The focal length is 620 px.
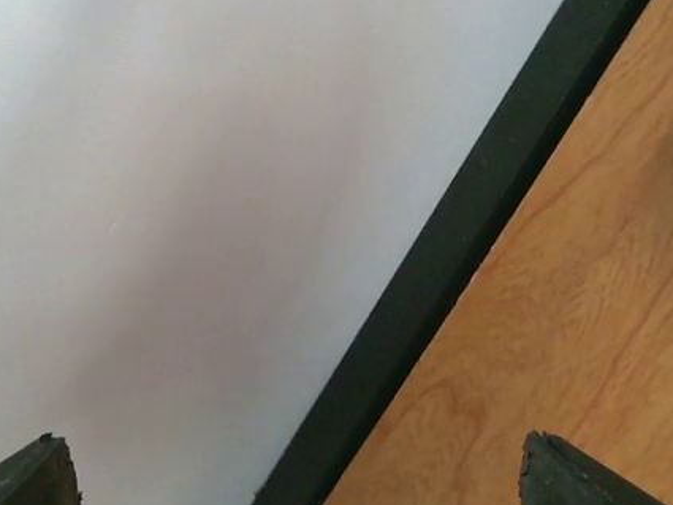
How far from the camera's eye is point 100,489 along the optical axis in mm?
191

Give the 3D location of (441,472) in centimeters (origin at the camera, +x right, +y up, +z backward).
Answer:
(2.8, -5.9, -16.8)

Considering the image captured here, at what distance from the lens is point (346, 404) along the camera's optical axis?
0.684 ft

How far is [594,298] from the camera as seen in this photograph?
154mm

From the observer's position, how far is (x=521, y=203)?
6.81 inches

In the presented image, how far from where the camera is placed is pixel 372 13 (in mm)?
167

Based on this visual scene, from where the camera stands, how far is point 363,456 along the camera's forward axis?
0.18 m

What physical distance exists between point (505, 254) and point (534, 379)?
3.4 centimetres

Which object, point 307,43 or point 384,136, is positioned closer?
point 307,43

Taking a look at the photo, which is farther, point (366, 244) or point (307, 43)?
point (366, 244)

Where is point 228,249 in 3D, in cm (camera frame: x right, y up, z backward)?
(-3.1, 0.1, -17.7)

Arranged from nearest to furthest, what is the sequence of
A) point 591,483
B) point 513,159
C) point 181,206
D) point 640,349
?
1. point 591,483
2. point 640,349
3. point 181,206
4. point 513,159

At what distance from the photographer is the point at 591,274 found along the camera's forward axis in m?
0.16

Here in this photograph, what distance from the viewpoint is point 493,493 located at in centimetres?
15.8

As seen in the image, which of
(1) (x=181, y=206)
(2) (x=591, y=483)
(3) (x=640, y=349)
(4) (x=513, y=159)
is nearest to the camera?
(2) (x=591, y=483)

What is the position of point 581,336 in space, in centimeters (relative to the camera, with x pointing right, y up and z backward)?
(5.9, -2.0, -15.4)

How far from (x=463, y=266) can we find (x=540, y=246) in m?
0.03

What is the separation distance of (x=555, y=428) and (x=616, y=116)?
79 mm

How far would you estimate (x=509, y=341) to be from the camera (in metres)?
0.17

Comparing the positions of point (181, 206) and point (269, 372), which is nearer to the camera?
point (181, 206)

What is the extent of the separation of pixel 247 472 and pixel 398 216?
105mm

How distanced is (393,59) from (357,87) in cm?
1.3
